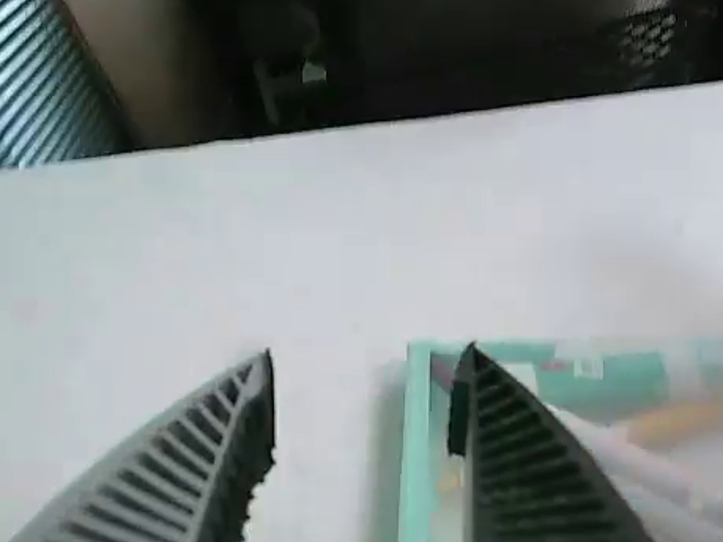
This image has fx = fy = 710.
**Question:** Say the depth of pixel (553, 375).
a. 543 millimetres b. 281 millimetres c. 2032 millimetres d. 1051 millimetres
**Answer:** b

**Question:** Estimate the true distance between pixel (575, 59) and pixel (241, 87).
a. 1890 millimetres b. 937 millimetres
**Answer:** b

**Question:** Which is closer to the camera if you compare pixel (266, 260) and pixel (575, 59)?
a. pixel (266, 260) b. pixel (575, 59)
**Answer:** a

**Question:** What's the z-distance of pixel (667, 202) from the camera?
a. 386 millimetres b. 1935 millimetres c. 661 millimetres d. 1131 millimetres
**Answer:** a

